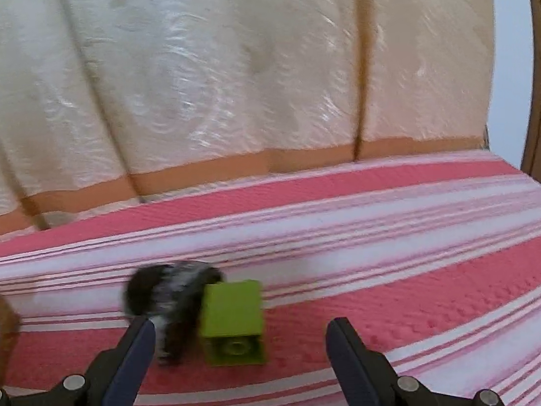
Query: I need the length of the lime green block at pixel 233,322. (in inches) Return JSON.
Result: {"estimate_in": 1.9}
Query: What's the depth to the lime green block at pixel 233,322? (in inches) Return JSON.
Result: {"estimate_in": 6.0}
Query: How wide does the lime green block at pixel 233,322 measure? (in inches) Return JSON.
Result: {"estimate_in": 1.3}
